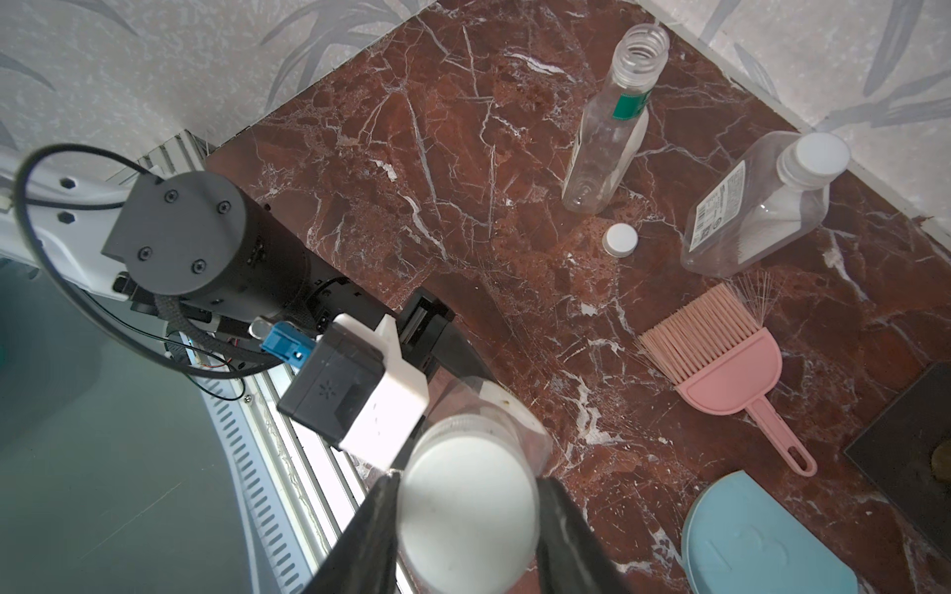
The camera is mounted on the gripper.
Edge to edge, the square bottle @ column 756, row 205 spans 3 inches.
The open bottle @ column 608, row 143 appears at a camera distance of 13 inches.
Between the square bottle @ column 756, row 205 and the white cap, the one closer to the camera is the white cap.
